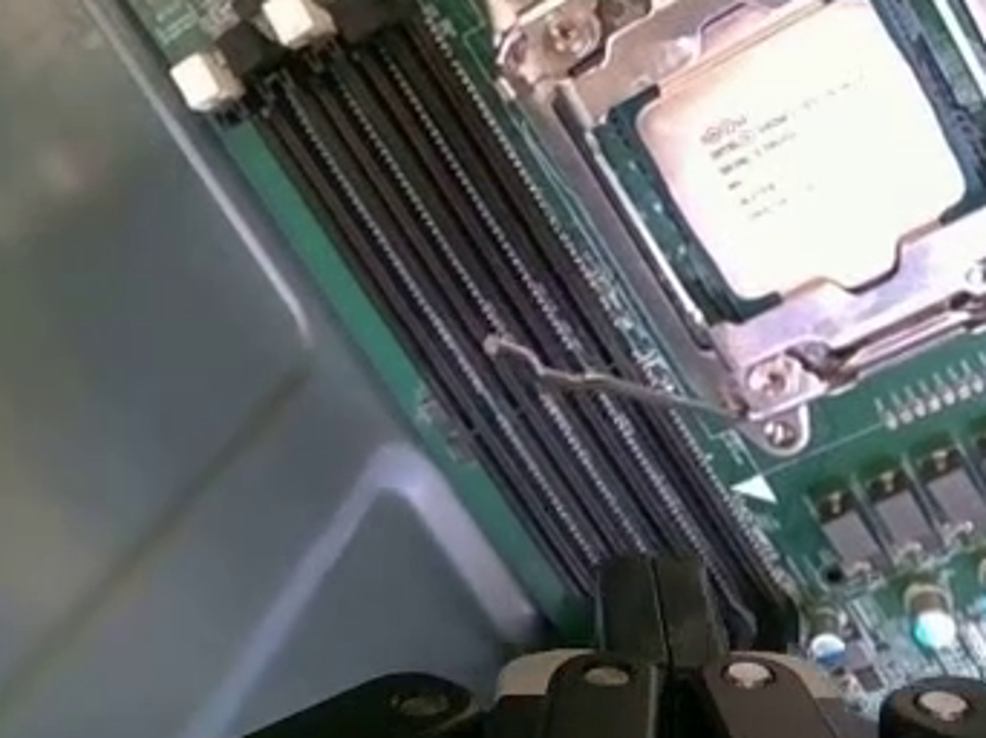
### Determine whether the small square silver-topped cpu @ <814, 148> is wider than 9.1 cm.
No

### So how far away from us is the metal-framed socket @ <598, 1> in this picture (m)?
0.183 m

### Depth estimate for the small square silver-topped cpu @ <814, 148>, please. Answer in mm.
182 mm

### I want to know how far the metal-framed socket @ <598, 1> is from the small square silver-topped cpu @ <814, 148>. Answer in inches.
1.7 in

